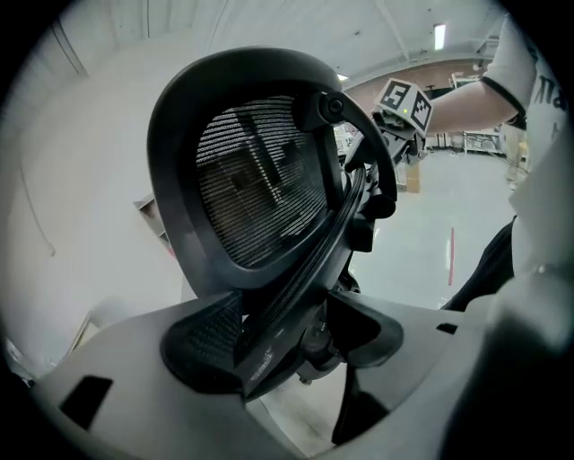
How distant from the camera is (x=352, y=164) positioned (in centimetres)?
26.8

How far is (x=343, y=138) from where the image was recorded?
2327 millimetres
